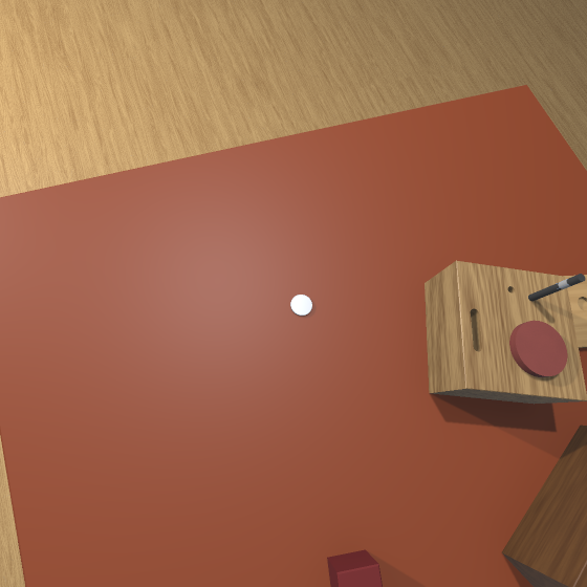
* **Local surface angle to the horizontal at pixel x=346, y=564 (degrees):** 90
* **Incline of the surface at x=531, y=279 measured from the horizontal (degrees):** 0
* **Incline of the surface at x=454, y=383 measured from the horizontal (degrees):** 90
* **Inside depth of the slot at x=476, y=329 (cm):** 1.1
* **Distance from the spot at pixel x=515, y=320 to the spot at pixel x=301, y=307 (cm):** 17.3
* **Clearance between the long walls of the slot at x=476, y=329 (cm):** 0.8
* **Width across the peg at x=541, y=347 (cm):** 4.3
